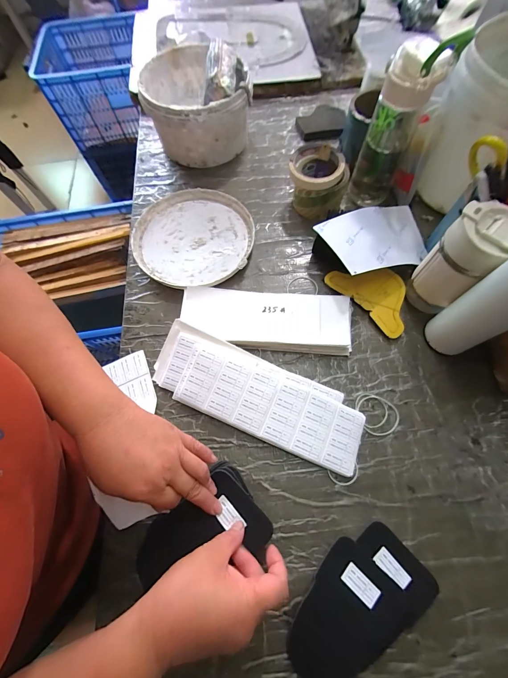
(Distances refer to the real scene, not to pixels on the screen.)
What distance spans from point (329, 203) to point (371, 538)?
1.657 feet

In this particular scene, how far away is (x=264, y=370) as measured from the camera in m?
0.402

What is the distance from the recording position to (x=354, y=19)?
2.113ft

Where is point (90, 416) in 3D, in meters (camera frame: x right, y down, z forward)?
(-0.154, 0.073, 0.263)

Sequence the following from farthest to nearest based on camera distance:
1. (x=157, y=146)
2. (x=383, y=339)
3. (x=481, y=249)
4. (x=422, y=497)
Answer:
(x=157, y=146) > (x=383, y=339) > (x=422, y=497) > (x=481, y=249)

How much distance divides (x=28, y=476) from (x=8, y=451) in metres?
0.029

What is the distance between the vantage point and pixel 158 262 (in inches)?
19.43

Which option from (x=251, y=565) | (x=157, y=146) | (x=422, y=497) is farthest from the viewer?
(x=157, y=146)

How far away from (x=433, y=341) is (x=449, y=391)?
75 mm

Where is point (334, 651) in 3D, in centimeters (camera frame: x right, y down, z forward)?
(8.7, 33.6, 30.1)

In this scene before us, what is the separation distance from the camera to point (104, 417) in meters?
0.267

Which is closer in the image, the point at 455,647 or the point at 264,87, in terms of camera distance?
the point at 455,647

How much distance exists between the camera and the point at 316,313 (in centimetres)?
42.3

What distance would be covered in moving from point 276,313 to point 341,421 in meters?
0.181

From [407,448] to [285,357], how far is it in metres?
0.206

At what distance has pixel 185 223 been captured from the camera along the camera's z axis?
0.528m

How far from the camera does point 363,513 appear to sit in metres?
0.351

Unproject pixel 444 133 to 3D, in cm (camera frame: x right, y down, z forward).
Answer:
(29.1, -31.3, 42.7)

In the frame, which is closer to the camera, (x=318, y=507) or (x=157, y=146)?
(x=318, y=507)

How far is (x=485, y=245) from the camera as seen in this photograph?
0.317 m

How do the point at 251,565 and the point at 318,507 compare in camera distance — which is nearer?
the point at 251,565

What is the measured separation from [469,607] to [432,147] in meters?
0.624

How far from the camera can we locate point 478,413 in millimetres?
389
